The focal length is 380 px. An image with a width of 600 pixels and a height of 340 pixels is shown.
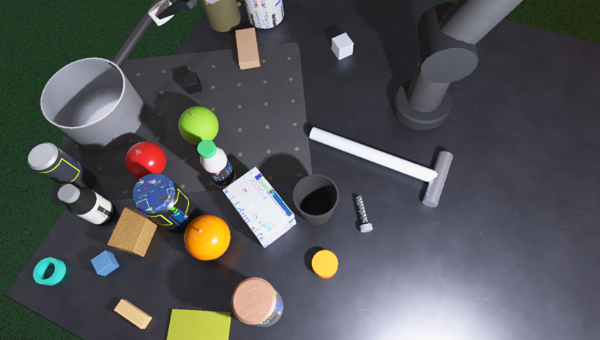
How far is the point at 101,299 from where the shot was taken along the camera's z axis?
2.276ft

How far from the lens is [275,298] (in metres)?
0.563

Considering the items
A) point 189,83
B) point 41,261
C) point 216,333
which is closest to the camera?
point 216,333

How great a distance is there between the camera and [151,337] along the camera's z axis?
2.174 feet

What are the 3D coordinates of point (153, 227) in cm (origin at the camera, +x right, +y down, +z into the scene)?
(-27.9, 11.0, 73.0)

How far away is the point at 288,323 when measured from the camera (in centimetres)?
65.9

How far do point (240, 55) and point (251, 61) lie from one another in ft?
0.106

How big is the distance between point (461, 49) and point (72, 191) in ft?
2.206

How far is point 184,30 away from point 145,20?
4.372 feet

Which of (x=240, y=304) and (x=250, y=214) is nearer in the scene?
(x=240, y=304)

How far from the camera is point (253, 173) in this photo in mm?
708

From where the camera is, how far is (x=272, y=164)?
2.568 feet

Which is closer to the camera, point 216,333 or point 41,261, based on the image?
point 216,333

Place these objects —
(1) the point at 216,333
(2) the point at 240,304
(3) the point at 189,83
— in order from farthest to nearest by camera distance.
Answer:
(3) the point at 189,83 > (1) the point at 216,333 > (2) the point at 240,304

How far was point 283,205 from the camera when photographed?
68.0 centimetres

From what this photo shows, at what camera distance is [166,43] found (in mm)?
2012

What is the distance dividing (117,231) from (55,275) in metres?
0.138

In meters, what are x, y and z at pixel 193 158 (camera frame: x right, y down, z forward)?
(-0.222, -0.024, 0.799)

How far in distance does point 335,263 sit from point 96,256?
0.432 m

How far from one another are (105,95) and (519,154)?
35.29 inches

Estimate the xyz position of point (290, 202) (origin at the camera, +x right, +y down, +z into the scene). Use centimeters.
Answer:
(-1.9, 6.4, 74.8)

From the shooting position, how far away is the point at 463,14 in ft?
1.842

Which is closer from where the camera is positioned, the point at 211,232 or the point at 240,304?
the point at 240,304
